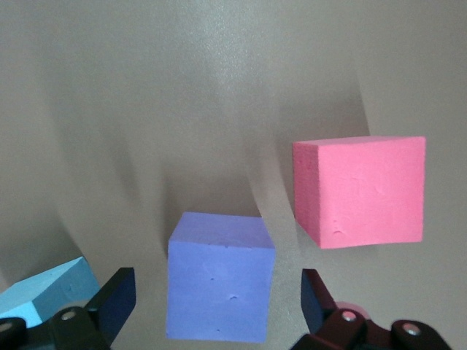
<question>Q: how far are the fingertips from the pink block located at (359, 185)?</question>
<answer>Looks like 3.9 inches.</answer>
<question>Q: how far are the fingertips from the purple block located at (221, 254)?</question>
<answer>Looks like 0.8 inches.</answer>
